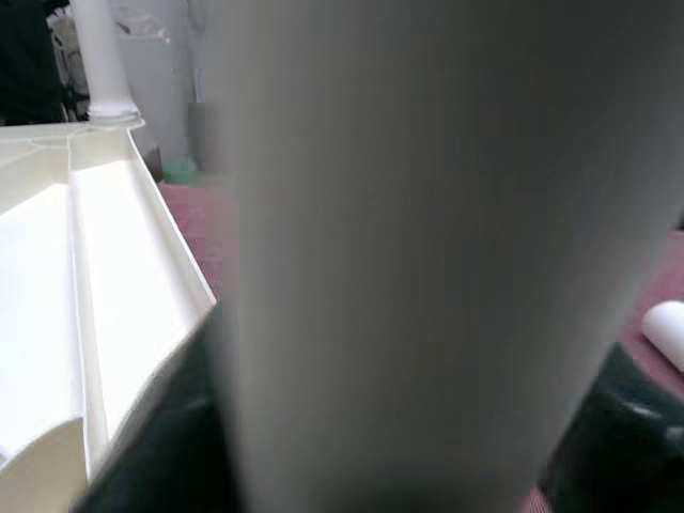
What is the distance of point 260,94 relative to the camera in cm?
5.4

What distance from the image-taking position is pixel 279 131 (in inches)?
2.11

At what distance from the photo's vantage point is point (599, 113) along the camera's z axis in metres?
0.047

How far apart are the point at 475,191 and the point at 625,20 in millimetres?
23

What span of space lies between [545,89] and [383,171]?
0.77 inches

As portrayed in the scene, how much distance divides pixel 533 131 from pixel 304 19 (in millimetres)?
29

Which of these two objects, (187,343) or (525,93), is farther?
(187,343)

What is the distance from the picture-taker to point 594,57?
4.6cm

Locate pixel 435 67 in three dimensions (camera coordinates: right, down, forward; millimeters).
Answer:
(10, -20, 46)

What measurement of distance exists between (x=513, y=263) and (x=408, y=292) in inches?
0.51

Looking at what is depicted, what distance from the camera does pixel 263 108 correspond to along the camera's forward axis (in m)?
0.054

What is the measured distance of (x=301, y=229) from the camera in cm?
5.5

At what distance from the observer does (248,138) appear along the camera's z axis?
5.7cm

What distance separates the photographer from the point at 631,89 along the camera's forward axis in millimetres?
47

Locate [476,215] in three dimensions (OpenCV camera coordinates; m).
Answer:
(0.015, -0.004, 0.050)

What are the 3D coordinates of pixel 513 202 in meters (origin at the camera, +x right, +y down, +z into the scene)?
(0.020, -0.006, 0.050)

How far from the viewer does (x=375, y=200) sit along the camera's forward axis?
5.1 centimetres

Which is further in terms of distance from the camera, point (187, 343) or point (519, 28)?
point (187, 343)
